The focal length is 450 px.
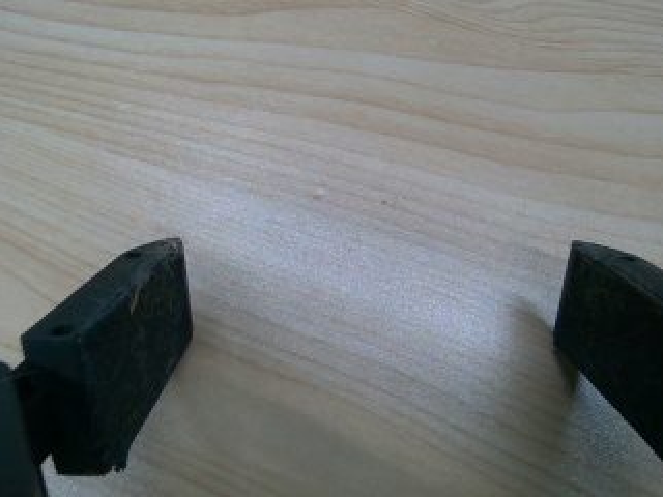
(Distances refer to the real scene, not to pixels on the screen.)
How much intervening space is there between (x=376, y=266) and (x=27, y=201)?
91mm

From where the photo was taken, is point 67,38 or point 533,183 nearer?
point 533,183

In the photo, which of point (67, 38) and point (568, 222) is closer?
point (568, 222)

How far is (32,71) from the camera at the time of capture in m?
0.136

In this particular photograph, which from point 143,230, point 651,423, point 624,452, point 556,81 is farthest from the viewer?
point 556,81

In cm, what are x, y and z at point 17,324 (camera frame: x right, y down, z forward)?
(-7.1, 1.7, 10.2)

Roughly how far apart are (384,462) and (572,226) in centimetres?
7.5

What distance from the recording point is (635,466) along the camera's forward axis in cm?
9.0

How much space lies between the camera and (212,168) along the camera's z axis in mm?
121

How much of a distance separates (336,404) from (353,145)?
69 millimetres

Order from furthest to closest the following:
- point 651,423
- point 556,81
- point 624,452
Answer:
point 556,81, point 624,452, point 651,423

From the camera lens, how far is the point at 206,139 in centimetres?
12.5

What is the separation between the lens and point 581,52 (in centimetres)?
14.2

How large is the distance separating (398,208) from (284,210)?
2.9cm

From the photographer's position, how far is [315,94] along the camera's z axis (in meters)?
0.133

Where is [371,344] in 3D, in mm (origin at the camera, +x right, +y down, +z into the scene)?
(9, 22, 100)

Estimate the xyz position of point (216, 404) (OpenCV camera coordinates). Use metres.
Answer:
(-0.024, 0.033, 0.094)

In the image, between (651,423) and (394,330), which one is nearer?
(651,423)

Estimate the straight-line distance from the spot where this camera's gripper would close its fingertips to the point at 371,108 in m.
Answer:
0.053

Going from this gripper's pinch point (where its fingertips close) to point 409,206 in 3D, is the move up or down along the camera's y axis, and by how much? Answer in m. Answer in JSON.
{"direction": "up", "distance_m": 0.020}

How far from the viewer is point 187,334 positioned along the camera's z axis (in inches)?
3.96

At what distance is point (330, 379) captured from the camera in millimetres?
97

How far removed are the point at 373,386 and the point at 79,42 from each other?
0.452ft

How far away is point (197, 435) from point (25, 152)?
91mm

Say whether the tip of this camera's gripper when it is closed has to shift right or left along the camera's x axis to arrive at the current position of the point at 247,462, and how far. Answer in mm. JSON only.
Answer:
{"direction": "left", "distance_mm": 27}

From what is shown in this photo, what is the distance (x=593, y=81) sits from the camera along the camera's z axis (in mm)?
137

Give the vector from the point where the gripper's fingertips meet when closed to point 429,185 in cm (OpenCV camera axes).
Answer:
(1.6, -2.5, 0.7)
